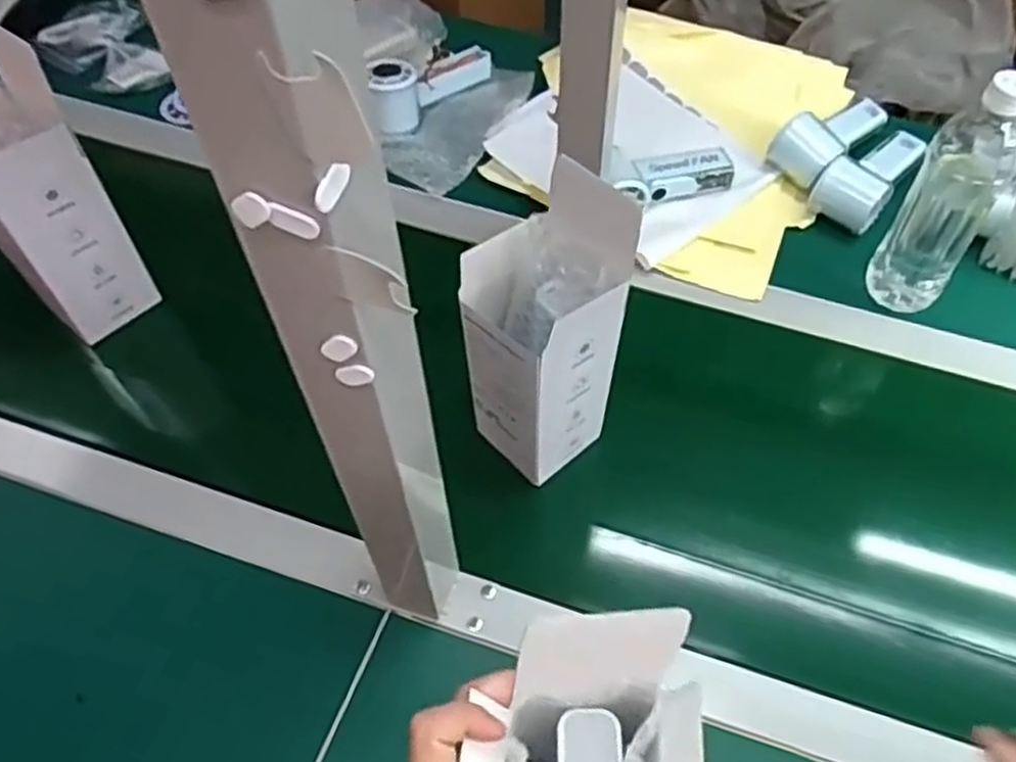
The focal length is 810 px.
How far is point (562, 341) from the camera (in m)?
0.52
